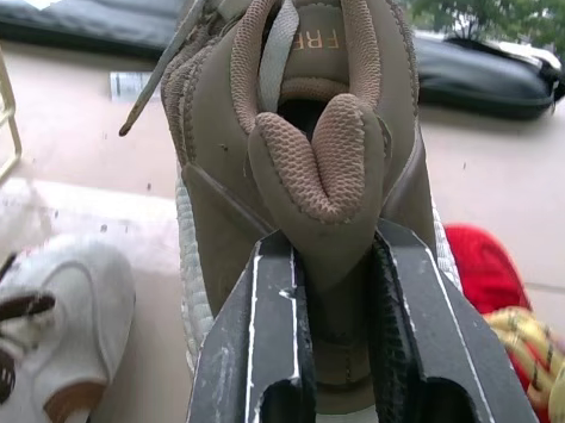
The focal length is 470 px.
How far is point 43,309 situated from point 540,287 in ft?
0.85

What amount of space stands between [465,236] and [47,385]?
0.22 meters

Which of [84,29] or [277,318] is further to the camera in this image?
[84,29]

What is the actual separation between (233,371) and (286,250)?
2.2 cm

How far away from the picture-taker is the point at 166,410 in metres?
0.20

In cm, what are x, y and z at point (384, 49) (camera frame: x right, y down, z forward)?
(2.4, -3.9, 10.9)

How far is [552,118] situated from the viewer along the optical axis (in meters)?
0.47

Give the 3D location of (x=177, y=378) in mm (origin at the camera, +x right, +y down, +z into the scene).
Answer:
(-47, 73, 208)

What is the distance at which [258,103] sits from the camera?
0.11 meters

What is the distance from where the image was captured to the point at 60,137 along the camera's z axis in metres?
0.33

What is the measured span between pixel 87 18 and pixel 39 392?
1.317 feet

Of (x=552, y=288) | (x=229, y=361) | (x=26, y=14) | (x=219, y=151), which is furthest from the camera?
(x=26, y=14)

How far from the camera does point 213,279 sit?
0.11 meters

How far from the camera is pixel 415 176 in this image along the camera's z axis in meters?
0.11

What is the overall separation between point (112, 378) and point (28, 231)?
120 mm

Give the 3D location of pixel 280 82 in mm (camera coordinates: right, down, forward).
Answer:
(-1, -32, 114)

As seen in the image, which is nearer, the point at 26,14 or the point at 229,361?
the point at 229,361

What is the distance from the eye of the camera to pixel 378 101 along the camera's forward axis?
0.325ft

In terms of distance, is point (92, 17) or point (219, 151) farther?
point (92, 17)

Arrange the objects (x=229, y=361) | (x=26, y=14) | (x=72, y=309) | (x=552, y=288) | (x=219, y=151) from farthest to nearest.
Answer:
(x=26, y=14)
(x=552, y=288)
(x=72, y=309)
(x=219, y=151)
(x=229, y=361)

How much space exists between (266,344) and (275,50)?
0.08 metres

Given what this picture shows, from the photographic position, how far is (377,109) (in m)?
0.10

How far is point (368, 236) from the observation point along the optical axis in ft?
0.25
